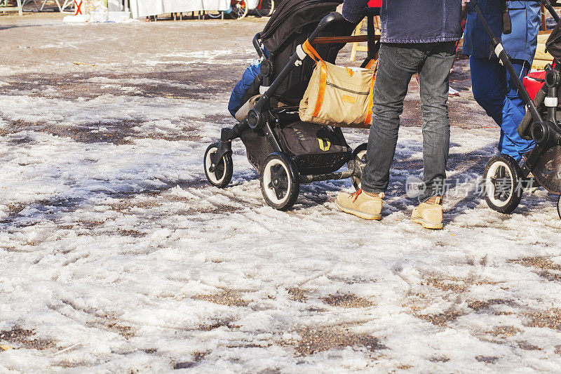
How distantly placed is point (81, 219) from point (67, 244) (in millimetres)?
529

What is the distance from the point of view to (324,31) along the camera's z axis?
4492 mm

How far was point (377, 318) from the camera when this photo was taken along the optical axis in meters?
2.94

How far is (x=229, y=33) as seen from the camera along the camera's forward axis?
18.2 meters

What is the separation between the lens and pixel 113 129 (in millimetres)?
7152

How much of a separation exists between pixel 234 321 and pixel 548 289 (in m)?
1.45

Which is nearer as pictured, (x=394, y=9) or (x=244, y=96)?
(x=394, y=9)

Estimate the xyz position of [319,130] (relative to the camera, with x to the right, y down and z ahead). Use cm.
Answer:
(26, -38, 475)

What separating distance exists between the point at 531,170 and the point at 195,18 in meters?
20.3

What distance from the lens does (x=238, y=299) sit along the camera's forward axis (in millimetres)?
3137

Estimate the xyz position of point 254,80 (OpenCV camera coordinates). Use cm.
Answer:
(-17, -72, 479)

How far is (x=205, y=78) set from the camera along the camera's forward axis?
10.8m

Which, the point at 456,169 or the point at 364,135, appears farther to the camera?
the point at 364,135

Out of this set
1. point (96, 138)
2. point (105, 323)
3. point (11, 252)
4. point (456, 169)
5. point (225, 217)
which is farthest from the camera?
point (96, 138)

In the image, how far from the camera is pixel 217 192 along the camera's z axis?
5062 mm

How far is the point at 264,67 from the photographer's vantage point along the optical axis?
4578 mm

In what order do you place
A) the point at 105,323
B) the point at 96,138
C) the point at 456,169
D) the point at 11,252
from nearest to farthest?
the point at 105,323, the point at 11,252, the point at 456,169, the point at 96,138

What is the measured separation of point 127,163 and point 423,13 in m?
2.92

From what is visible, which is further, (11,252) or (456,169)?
(456,169)

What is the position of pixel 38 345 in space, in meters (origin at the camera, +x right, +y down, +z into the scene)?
(-0.92, 0.61, 2.71)

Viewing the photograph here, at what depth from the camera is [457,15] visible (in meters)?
3.93

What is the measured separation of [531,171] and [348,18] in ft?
4.68

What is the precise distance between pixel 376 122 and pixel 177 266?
1498mm
